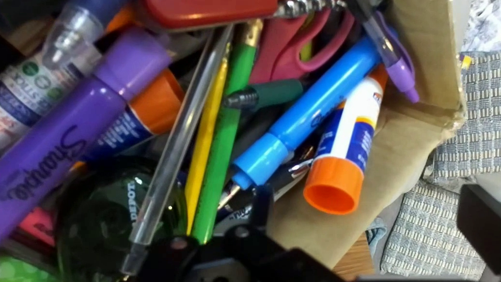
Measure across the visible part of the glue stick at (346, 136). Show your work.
True size ≈ 2.4 cm
Endpoints: (324, 131), (371, 143)
Size in the image = √((371 − 324)² + (143 − 131)²) = 49 px
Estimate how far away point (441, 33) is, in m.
0.173
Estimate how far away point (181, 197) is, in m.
0.149
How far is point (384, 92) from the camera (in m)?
0.225
